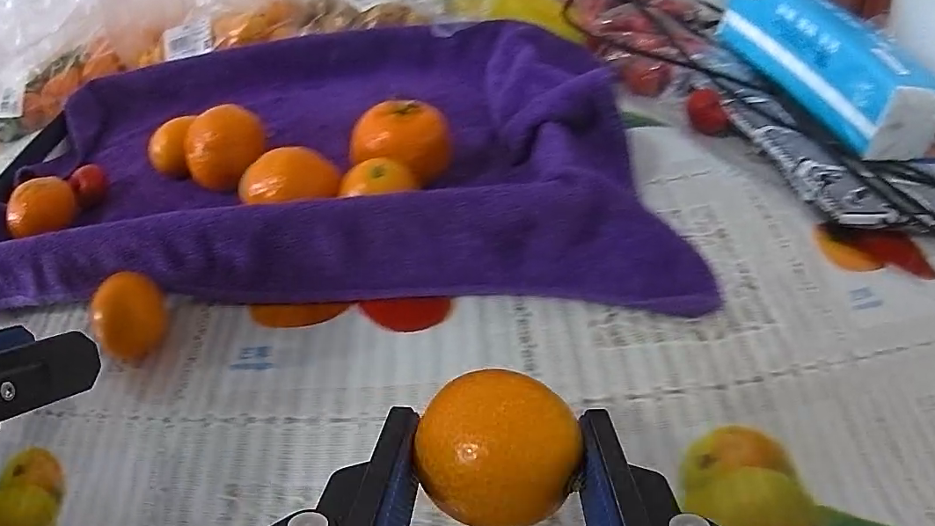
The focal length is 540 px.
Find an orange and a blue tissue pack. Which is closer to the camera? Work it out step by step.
Orange: at (495, 440), depth: about 10.0 cm
Blue tissue pack: at (842, 70), depth: about 25.4 cm
Compare the depths: 10.0 < 25.4
Closer: orange
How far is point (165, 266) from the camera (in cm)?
18.3
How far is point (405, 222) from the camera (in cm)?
18.5
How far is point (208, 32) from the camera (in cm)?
36.2
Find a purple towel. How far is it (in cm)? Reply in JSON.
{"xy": [534, 209], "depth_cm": 18.5}
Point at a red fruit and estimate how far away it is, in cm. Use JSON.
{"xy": [705, 110], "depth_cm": 29.2}
